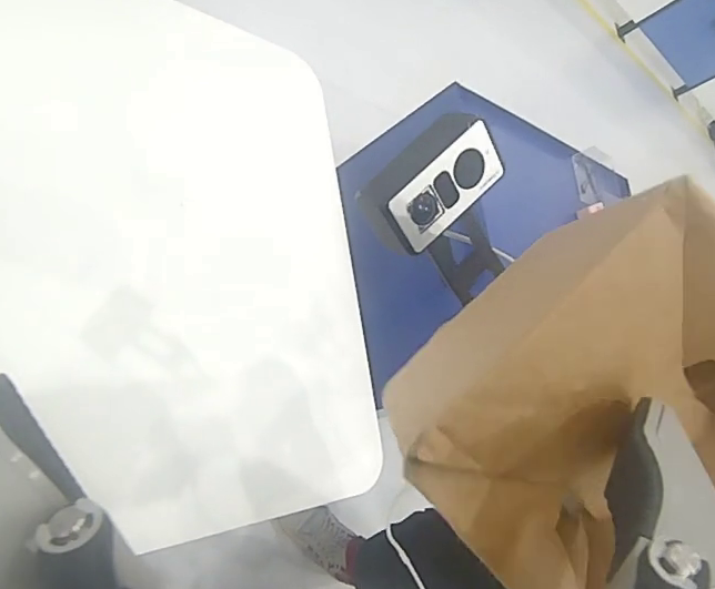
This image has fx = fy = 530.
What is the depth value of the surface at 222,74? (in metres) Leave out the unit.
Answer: 0.683
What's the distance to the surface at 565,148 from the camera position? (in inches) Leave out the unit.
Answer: 39.7
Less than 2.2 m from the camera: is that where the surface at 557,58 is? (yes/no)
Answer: no
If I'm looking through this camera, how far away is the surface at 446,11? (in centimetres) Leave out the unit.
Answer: 265.5
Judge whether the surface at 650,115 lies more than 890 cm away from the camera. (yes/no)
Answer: no
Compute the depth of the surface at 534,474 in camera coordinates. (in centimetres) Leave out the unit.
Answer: 12.4
